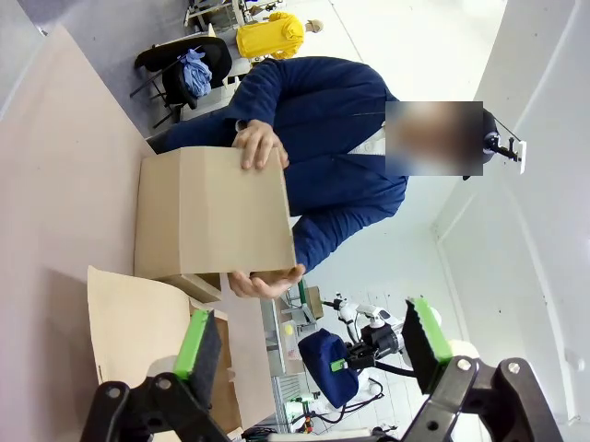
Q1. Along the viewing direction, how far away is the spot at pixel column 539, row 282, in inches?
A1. 88.4 in

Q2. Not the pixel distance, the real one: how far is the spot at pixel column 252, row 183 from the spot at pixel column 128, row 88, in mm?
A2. 1949 mm

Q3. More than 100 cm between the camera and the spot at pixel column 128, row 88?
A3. yes

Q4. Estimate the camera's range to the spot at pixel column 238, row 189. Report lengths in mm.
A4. 559 mm

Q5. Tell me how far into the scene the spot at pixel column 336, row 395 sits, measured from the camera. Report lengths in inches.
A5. 30.9 in

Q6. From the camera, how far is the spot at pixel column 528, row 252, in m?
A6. 2.396 m

